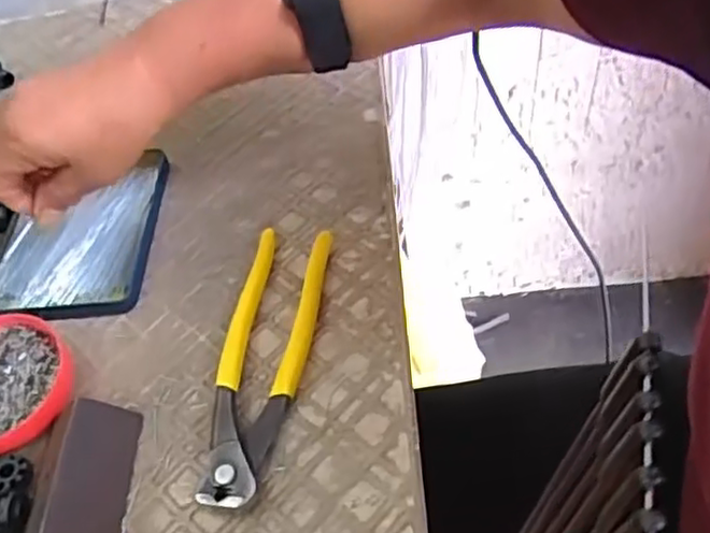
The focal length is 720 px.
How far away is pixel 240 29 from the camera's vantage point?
36.5 centimetres

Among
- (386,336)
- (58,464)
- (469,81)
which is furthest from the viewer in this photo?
(469,81)

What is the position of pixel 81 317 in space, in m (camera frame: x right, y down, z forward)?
(-0.160, 0.030, 0.422)

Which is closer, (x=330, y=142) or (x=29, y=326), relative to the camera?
(x=29, y=326)

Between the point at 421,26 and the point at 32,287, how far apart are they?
27.7 cm

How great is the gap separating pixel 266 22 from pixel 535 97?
0.692 meters

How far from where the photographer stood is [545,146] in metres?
1.058

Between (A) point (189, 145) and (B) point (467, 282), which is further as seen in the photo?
(B) point (467, 282)

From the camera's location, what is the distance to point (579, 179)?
111.5 centimetres

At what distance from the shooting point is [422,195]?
1136mm

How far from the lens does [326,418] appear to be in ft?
1.187

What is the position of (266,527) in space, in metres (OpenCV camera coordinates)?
(-0.041, 0.120, 0.332)

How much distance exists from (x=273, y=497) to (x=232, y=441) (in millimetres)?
33

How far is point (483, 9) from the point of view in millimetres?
373

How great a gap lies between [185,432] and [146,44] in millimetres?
199

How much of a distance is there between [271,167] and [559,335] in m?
0.910

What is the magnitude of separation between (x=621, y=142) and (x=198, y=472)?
877 mm

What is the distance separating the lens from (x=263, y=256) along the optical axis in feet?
1.384

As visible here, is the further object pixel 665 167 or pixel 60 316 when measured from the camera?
pixel 665 167

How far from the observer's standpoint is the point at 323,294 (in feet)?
1.345

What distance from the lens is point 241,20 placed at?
365mm

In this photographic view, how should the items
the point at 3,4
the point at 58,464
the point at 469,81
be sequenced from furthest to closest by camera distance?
1. the point at 469,81
2. the point at 3,4
3. the point at 58,464

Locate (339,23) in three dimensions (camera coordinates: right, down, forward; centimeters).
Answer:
(-0.8, -12.5, 37.2)
